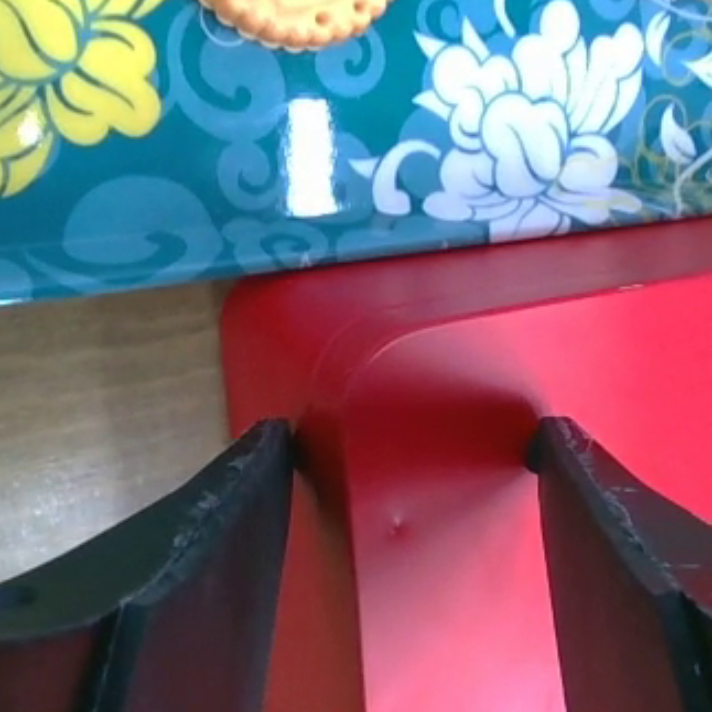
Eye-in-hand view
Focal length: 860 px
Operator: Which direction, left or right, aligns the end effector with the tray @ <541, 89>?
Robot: right
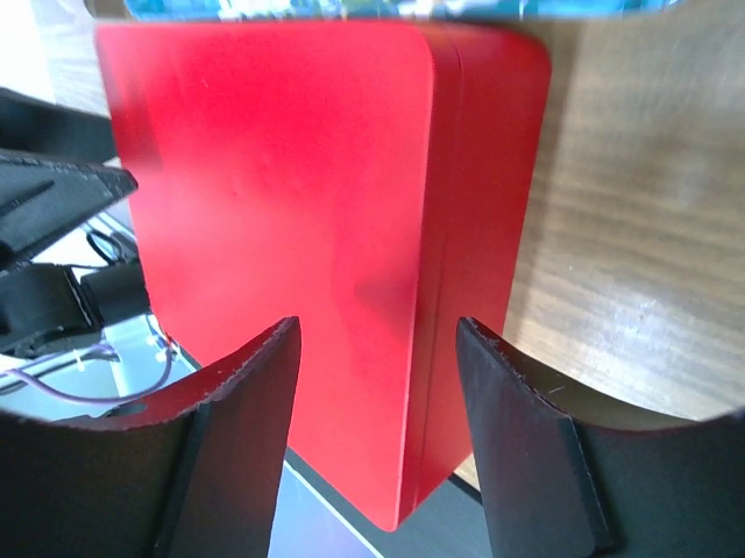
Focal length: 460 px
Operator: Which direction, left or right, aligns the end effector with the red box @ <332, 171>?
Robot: left
